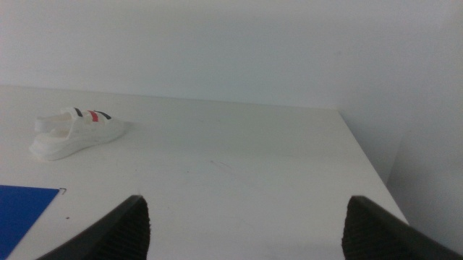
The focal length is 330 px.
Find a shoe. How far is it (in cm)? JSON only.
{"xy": [77, 129], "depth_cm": 46.3}
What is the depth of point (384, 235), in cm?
9.1
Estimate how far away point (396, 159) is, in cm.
71.2
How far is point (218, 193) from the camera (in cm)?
39.2
